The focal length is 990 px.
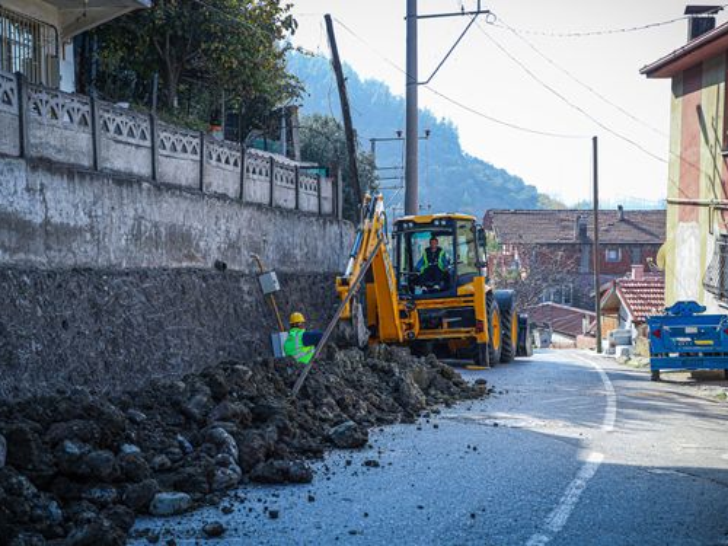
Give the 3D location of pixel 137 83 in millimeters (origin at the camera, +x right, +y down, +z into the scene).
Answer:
(-5771, -4828, 25297)

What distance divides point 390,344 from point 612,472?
1057 cm

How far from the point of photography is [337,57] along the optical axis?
24.5 meters

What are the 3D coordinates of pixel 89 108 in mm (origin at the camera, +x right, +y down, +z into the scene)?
(-3592, -2154, 13005)

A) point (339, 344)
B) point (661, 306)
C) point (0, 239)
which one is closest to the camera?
point (0, 239)

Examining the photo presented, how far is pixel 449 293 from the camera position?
2029cm

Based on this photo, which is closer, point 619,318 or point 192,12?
point 192,12

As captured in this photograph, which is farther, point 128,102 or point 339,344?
point 128,102

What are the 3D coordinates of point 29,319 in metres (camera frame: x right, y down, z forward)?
(-3.56, 0.50, 10.60)

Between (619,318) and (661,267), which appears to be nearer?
(661,267)

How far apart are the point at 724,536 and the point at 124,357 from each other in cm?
776

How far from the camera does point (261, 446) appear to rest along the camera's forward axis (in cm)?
934

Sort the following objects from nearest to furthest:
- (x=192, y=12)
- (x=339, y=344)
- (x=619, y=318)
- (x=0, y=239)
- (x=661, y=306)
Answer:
(x=0, y=239) → (x=339, y=344) → (x=192, y=12) → (x=661, y=306) → (x=619, y=318)

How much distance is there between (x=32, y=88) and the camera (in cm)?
1185

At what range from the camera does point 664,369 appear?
18.3 metres

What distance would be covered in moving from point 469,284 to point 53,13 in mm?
9735

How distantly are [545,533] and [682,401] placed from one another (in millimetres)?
9259

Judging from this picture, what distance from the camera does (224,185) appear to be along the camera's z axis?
17247 mm

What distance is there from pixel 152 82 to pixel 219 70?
243 centimetres

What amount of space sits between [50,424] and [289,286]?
10.7m

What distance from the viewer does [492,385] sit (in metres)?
17.3

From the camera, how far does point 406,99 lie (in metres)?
25.3

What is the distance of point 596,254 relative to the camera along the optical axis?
132ft
